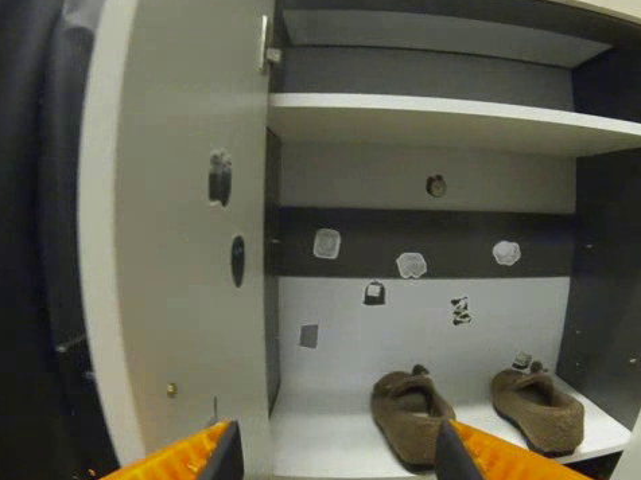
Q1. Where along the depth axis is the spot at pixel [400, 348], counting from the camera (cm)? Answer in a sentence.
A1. The distance between the lens and the spot at pixel [400, 348] is 66.3 centimeters.

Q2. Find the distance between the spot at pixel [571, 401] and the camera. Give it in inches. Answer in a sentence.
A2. The z-distance from the camera to the spot at pixel [571, 401] is 16.5 inches.

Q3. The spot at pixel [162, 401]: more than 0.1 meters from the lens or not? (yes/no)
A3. Yes.

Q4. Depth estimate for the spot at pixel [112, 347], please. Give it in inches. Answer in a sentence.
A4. The spot at pixel [112, 347] sits 5.1 inches from the camera.

